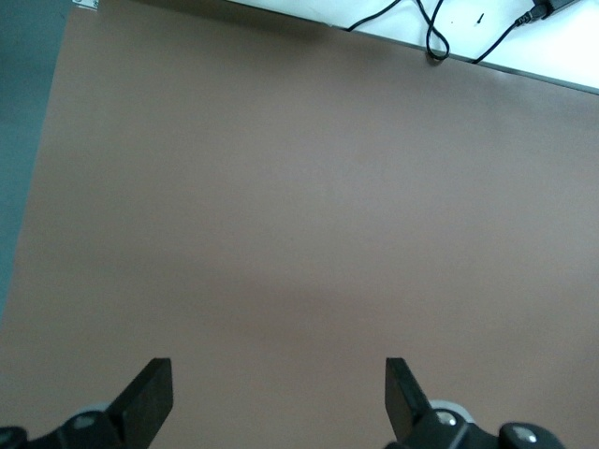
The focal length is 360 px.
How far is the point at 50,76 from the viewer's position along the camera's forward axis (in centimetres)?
61.0

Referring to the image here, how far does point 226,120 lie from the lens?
61.5 cm

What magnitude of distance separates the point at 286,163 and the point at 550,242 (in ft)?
1.578

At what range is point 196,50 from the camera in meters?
0.612

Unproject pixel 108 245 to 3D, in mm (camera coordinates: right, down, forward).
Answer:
(-331, 29, 615)

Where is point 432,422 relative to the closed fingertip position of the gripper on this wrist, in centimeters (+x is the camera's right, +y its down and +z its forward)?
(4.8, -0.7, -6.2)

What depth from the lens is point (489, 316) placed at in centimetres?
62.9

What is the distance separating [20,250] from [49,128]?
0.697 feet

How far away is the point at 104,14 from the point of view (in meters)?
0.607

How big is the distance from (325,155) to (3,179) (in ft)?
1.801

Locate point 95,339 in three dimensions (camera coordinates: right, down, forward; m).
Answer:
(-0.354, 0.190, 0.617)

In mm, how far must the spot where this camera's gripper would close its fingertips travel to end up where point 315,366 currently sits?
494

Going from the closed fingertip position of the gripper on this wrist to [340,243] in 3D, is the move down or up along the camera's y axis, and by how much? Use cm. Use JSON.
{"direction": "up", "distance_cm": 3.6}

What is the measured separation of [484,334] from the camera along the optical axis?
2.066 ft

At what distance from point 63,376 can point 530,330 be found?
2.671ft

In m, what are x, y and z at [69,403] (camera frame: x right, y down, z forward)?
(-0.400, 0.301, 0.618)

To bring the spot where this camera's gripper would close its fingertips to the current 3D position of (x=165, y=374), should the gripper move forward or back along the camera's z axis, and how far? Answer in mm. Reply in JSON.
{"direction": "back", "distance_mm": 20}

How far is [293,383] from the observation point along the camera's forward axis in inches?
24.60

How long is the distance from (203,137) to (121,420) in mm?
557

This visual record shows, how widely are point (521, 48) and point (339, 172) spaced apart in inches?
15.17

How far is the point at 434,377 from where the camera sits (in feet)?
2.064

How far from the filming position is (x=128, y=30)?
23.94 inches
